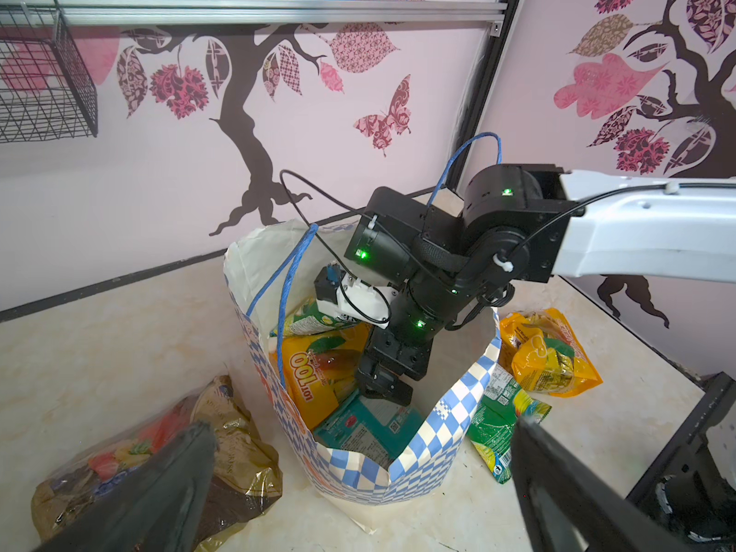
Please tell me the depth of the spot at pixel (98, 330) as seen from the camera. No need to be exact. I'd say 0.53 meters.
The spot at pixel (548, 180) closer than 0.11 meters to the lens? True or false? false
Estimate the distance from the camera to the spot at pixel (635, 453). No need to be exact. Estimated at 0.51 meters.
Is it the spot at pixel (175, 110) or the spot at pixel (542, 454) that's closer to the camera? That's the spot at pixel (542, 454).
